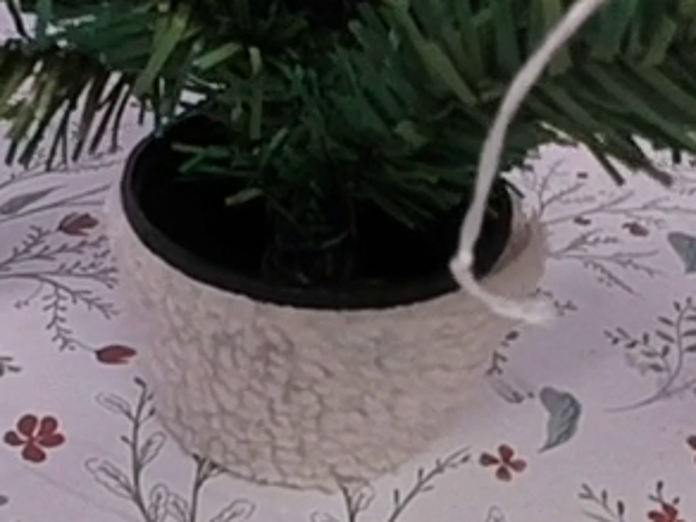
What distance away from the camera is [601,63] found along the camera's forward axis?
0.296 ft

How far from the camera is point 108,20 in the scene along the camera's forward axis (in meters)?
0.132

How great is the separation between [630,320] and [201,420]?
6.34 inches

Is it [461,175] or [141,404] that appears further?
[141,404]

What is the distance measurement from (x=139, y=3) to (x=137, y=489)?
0.123m

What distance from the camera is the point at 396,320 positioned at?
0.167 m

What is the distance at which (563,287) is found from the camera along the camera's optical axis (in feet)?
0.955

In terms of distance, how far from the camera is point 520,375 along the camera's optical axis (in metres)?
0.250

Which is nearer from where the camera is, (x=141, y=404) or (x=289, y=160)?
(x=289, y=160)

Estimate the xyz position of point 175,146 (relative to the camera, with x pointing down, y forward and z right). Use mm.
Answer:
(-27, 189, -41)

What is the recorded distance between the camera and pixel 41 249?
0.278 m

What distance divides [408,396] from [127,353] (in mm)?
96

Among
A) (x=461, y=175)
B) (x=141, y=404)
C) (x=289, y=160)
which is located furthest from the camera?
(x=141, y=404)

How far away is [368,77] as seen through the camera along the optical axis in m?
0.132

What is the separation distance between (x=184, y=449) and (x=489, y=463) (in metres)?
0.083

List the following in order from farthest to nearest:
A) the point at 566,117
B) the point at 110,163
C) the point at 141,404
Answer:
the point at 110,163 → the point at 141,404 → the point at 566,117

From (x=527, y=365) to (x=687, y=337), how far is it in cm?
6.8

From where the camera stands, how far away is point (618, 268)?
0.306 m

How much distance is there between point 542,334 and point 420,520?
92mm

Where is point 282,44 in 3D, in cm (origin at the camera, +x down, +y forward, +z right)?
(-4.2, 15.6, -1.3)

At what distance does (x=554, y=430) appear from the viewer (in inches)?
9.07

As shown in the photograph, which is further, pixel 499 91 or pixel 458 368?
pixel 458 368

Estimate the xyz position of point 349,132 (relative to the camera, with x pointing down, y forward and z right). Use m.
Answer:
(-0.024, 0.151, 0.000)
